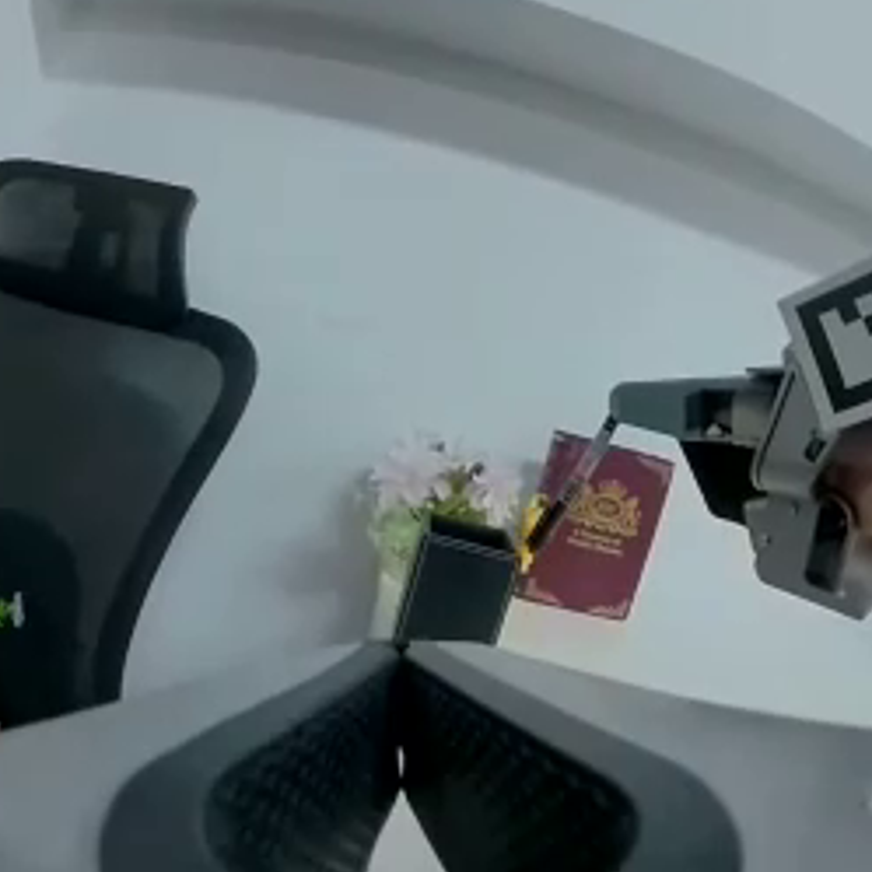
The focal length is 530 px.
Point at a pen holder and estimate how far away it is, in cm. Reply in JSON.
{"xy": [457, 583], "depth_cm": 42.2}
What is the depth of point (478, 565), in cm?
42.1
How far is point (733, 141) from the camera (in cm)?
69.0
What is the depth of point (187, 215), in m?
0.552
